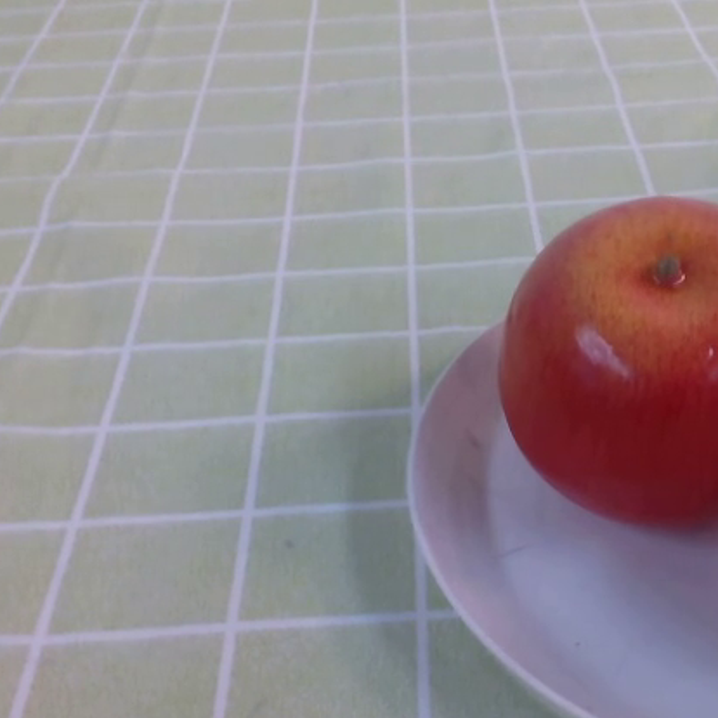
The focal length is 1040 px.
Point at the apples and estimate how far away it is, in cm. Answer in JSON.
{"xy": [661, 356], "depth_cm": 23.2}
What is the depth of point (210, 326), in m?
0.365
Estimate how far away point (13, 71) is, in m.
0.533
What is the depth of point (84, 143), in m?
0.472
